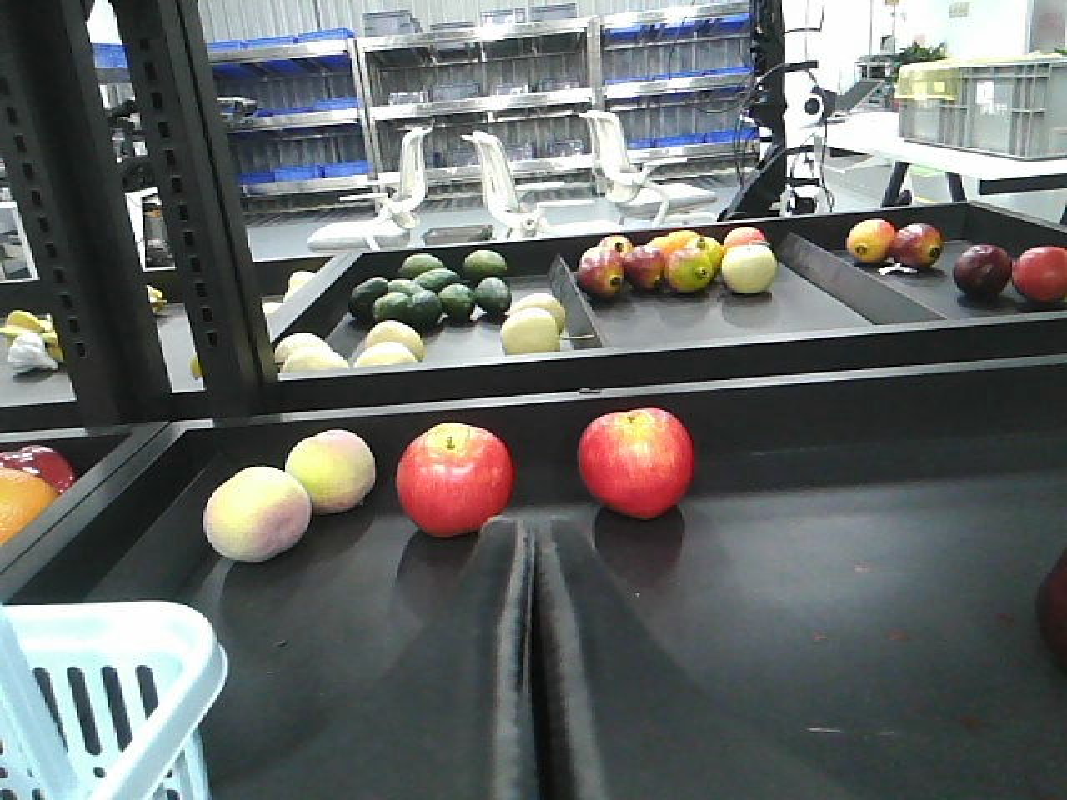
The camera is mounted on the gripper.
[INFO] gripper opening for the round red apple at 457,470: 9.7 centimetres.
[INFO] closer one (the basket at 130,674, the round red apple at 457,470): The basket.
